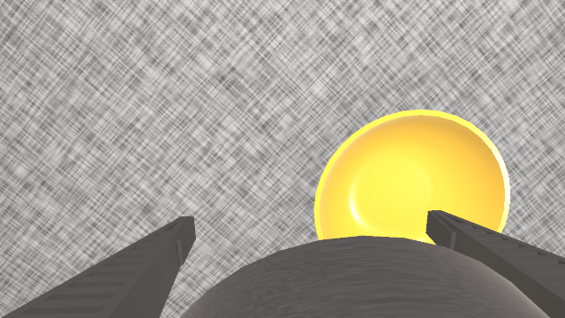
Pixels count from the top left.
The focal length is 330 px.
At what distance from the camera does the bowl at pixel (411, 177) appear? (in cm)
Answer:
21.8 cm
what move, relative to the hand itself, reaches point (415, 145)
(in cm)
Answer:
right by 7.6 cm, up by 0.6 cm and forward by 9.8 cm
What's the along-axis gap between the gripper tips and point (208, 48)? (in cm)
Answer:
10.6 cm
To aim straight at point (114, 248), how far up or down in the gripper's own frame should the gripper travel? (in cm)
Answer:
down by 6.6 cm
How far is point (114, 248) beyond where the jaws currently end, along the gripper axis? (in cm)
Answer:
9.9 cm
